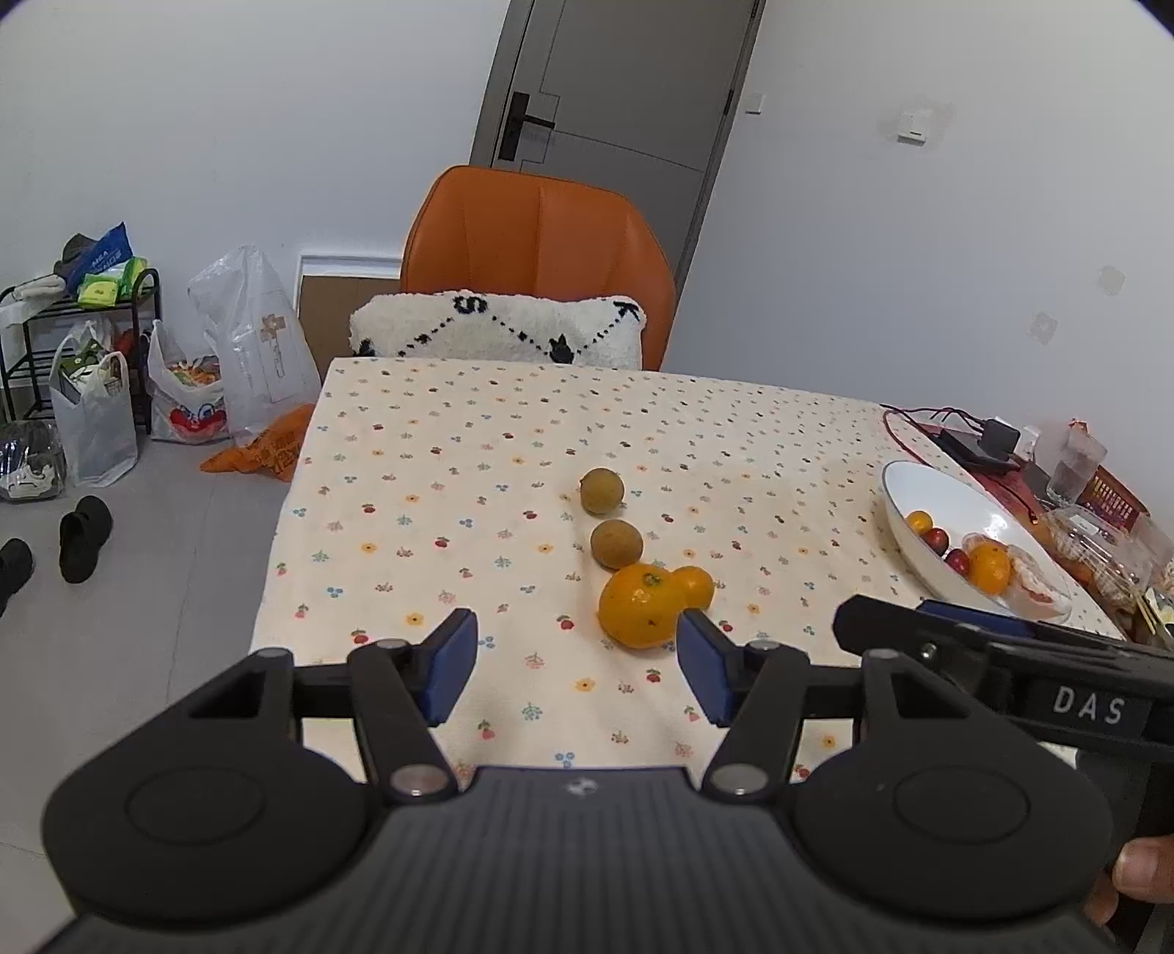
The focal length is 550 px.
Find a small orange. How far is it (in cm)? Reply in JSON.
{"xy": [695, 585], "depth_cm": 25.5}
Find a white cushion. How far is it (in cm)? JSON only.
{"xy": [500, 331], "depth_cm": 74.2}
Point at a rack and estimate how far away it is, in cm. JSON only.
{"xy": [150, 291], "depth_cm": 121.7}
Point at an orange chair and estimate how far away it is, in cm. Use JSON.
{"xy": [538, 257], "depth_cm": 87.7}
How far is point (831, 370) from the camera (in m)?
1.39
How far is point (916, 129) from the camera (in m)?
0.98
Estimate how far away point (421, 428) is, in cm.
35.7
